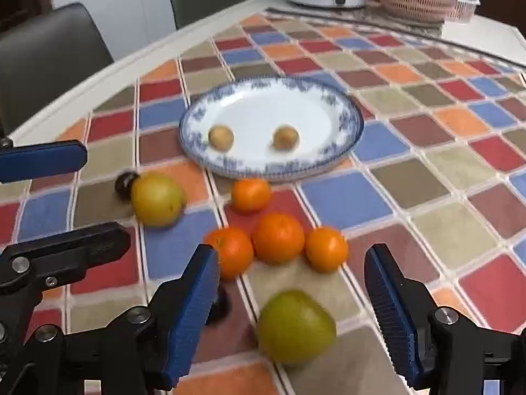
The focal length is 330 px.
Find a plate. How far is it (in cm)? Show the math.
Position in the image: (327, 120)
Opposite edges: (179, 125), (361, 131)
Size in the image = √((361 - 179)² + (131 - 125)²) = 182 px
Actual size ≈ 21.1 cm
Depth = focal length × actual size / size in the image = 330 × 21.1 / 182 = 38.3 cm
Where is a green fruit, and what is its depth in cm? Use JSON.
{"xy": [293, 329], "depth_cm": 17.0}
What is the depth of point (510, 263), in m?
0.242
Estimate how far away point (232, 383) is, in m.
0.177
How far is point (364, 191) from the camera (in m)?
0.313
